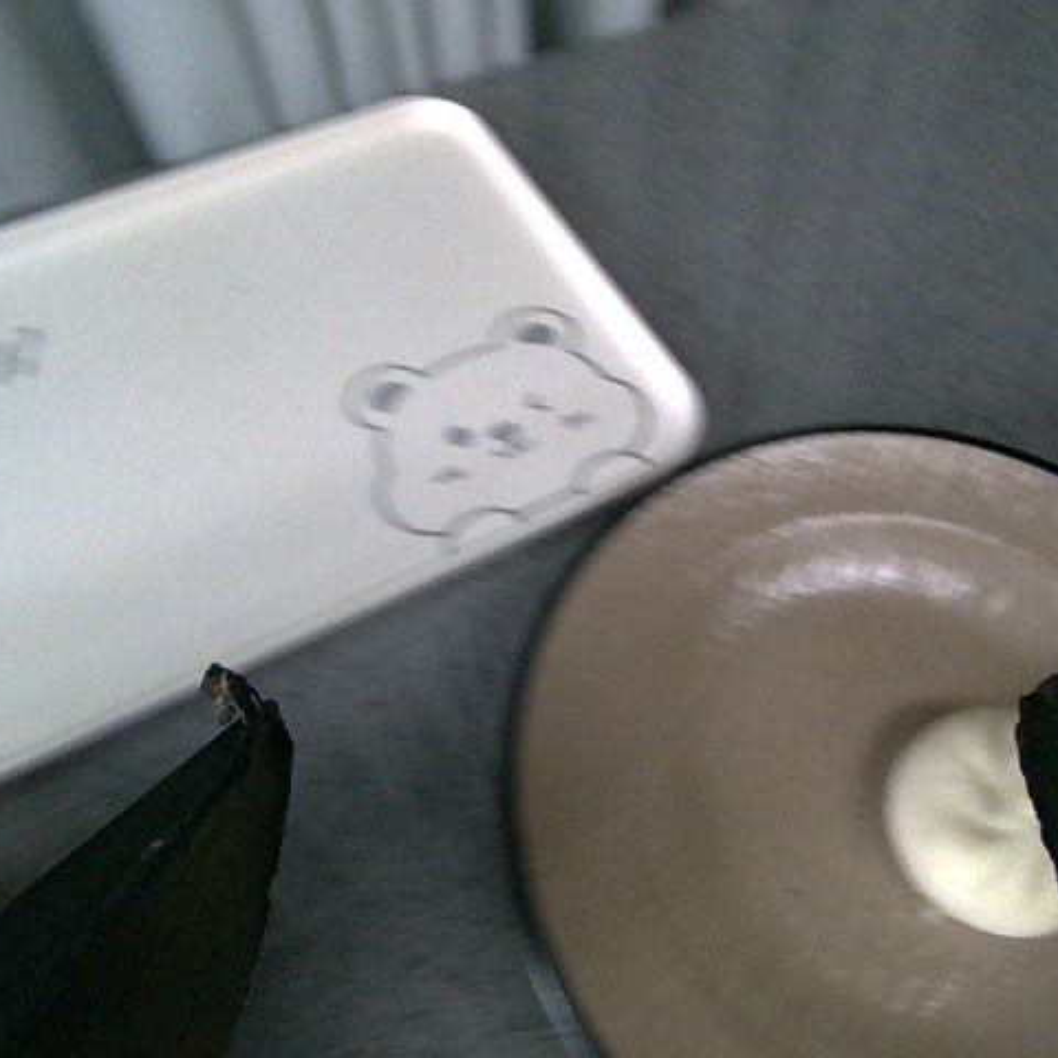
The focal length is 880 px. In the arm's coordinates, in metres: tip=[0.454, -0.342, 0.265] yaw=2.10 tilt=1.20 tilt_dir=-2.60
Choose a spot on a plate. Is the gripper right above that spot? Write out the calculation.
Plate: at (821, 594)
Spot straight below the gripper: (601, 994)
Error right in the image: about 0.072 m
Error up in the image: about 0.118 m
Image right, in the arm's axes = (cos(yaw), sin(yaw)) = (cos(2.10), sin(2.10)) = (-0.505, 0.863)
Image up, in the arm's axes = (-sin(yaw), cos(yaw)) = (-0.863, -0.505)
Move = error right * image right + error up * image up = 0.072 * (-0.505, 0.863) + 0.118 * (-0.863, -0.505) = (-0.138, 0.003) m
Goal = tip + move = (0.454, -0.342) + (-0.138, 0.003) = (0.316, -0.339) m
Length of the move = sqrt((-0.138)^2 + 0.003^2) = 0.138 m
Lined up (within 0.02 m)? 0.138 >= 0.02, so no
